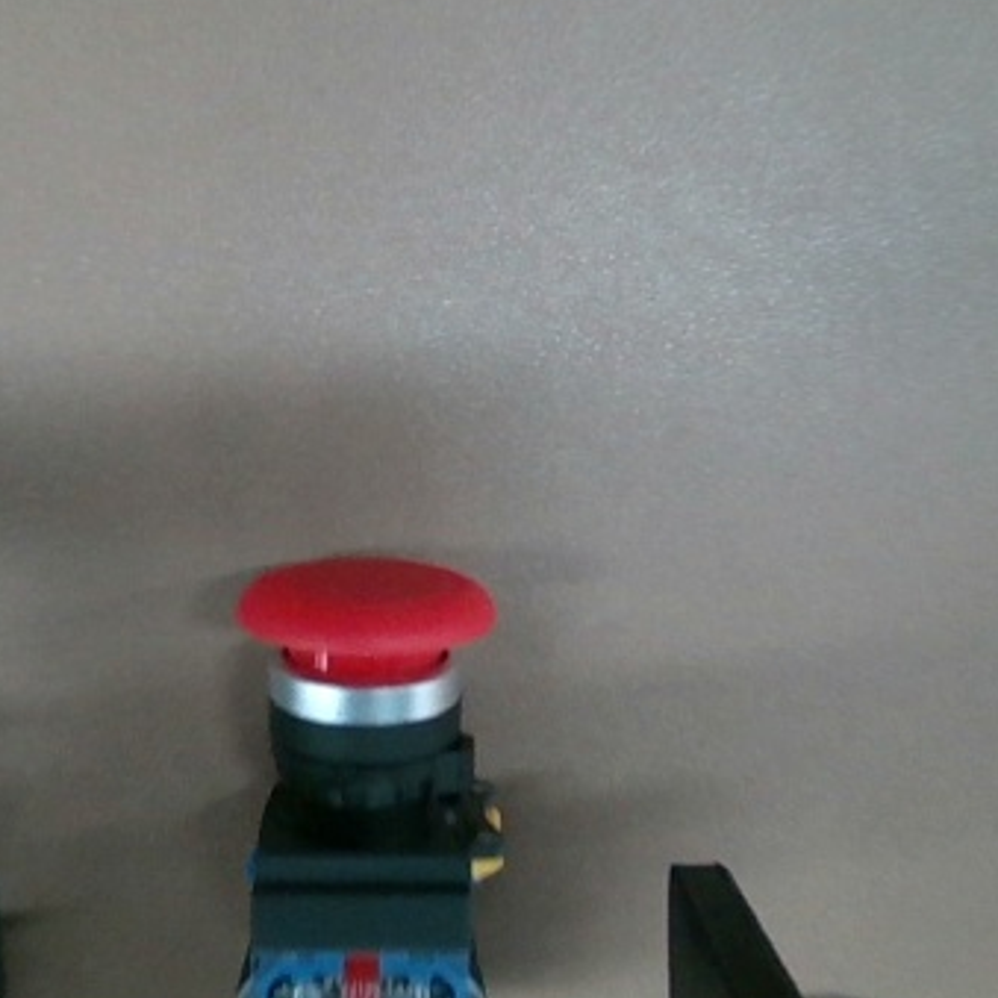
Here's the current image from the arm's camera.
How far past the fingertips, in the pointing direction, is the red cap in centimeters?
Answer:
1.3 cm
In the wrist camera, up or down from the end effector centerline, how far is the red cap?
(A) down 3.7 cm
(B) up 3.7 cm
Answer:
B
